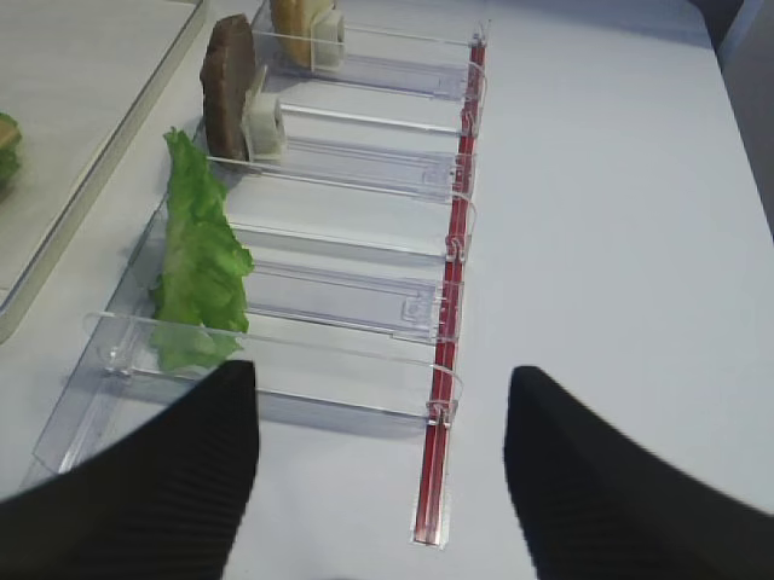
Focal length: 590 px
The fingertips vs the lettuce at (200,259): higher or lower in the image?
lower
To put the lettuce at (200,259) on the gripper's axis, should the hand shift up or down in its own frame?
down
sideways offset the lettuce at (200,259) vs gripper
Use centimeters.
8.4 centimetres left
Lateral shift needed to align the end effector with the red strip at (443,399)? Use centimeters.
2.9 centimetres right
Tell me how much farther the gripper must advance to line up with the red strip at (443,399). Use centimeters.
15.5 centimetres
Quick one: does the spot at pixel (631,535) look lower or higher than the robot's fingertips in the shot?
lower
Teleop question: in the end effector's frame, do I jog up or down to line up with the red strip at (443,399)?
down
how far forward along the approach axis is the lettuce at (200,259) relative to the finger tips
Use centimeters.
14.6 centimetres
